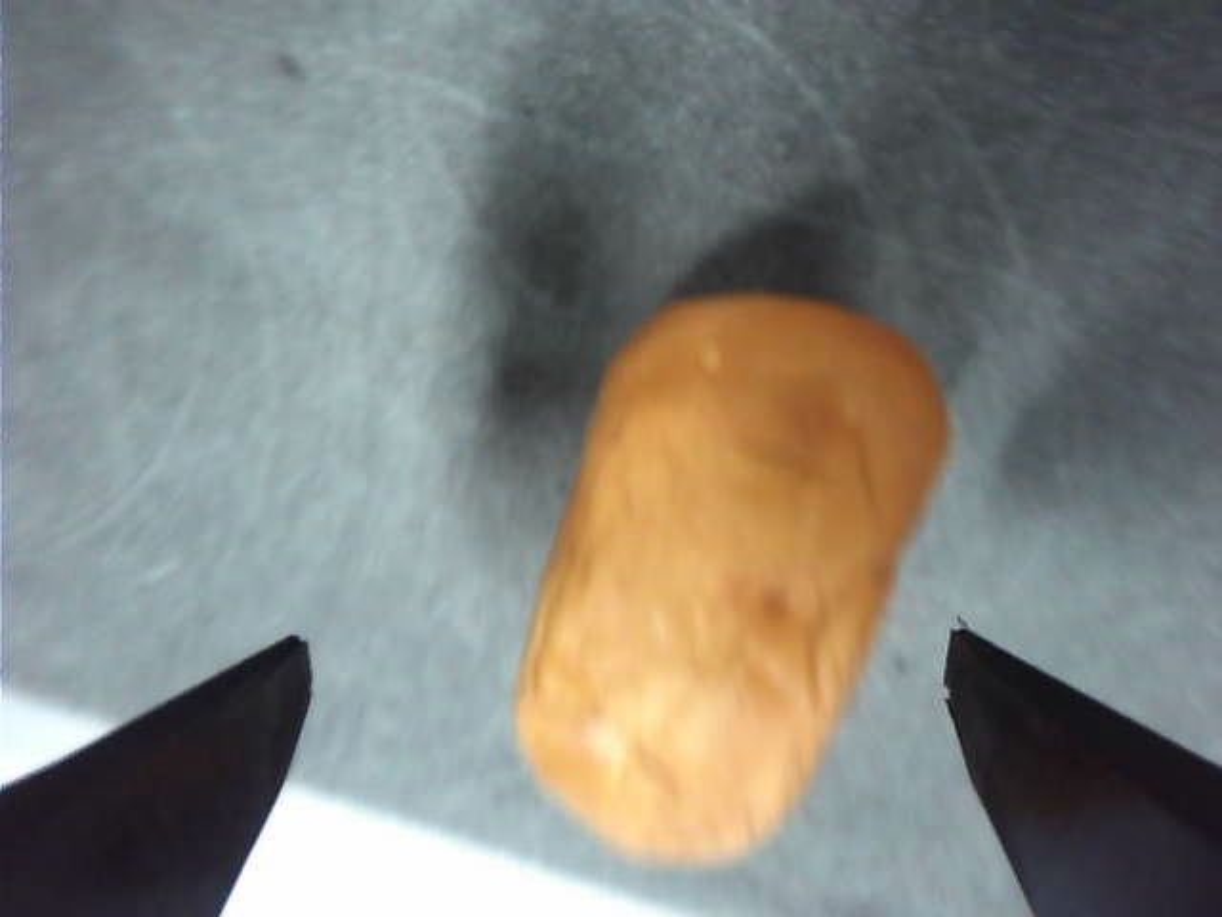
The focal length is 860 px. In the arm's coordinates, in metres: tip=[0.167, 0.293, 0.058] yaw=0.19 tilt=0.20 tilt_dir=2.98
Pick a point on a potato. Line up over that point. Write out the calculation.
Potato: at (760, 459)
Going straight down, the gripper lands at: (633, 663)
Error right in the image ≈ 0.017 m
Error up in the image ≈ 0.034 m
Image right, in the arm's axes = (cos(yaw), sin(yaw)) = (cos(0.19), sin(0.19)) = (0.982, 0.189)
Image up, in the arm's axes = (-sin(yaw), cos(yaw)) = (-0.189, 0.982)
Move = error right * image right + error up * image up = 0.017 * (0.982, 0.189) + 0.034 * (-0.189, 0.982) = (0.010, 0.037) m
New position = tip + move = (0.167, 0.293) + (0.010, 0.037) = (0.177, 0.330) m
Length of the move = sqrt(0.010^2 + 0.037^2) = 0.038 m
Lined up already (within 0.02 m)? 0.038 >= 0.02, so no
